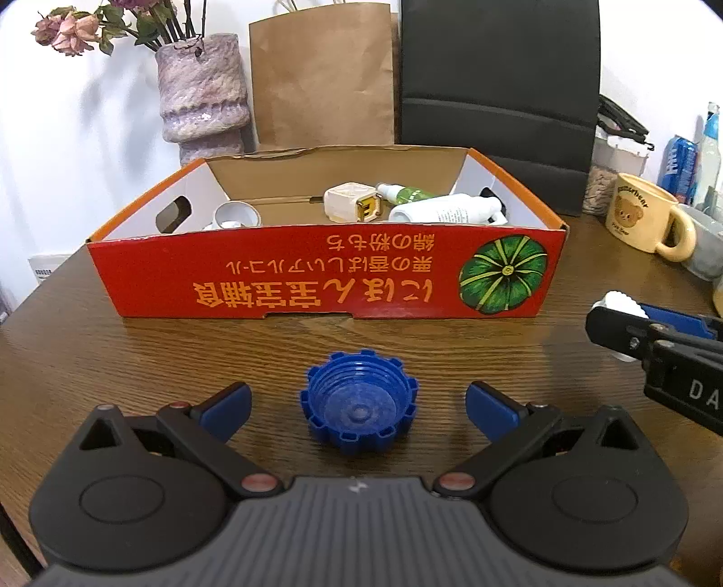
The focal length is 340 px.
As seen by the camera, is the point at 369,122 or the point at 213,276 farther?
the point at 369,122

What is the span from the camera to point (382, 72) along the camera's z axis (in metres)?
0.358

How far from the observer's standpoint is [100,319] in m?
0.225

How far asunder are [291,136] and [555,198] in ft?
1.202

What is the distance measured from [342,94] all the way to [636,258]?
0.417m

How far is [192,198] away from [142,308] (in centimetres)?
15.8

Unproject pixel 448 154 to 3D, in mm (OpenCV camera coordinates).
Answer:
(102, -171, 356)

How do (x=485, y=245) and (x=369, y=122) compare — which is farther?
(x=369, y=122)

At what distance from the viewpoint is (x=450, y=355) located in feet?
0.636

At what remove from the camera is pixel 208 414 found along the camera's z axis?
0.101 meters

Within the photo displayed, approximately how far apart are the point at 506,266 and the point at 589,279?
142 millimetres

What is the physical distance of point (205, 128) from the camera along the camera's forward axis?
367mm

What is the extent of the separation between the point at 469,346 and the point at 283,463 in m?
0.128

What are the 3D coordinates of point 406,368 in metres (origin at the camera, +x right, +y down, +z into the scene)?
(0.026, 0.038, 0.187)

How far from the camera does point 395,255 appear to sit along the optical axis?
0.614 feet

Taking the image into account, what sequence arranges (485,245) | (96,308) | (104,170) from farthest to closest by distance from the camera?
1. (104,170)
2. (96,308)
3. (485,245)

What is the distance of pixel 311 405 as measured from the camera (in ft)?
0.466

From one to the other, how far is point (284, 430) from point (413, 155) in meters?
0.325

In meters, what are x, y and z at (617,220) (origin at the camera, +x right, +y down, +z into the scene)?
(0.327, -0.103, 0.327)

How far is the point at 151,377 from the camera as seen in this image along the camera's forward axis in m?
0.179

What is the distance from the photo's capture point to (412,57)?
307 millimetres

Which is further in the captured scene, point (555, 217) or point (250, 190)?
point (250, 190)

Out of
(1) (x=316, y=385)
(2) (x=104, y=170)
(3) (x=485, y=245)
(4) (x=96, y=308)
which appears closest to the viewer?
(1) (x=316, y=385)
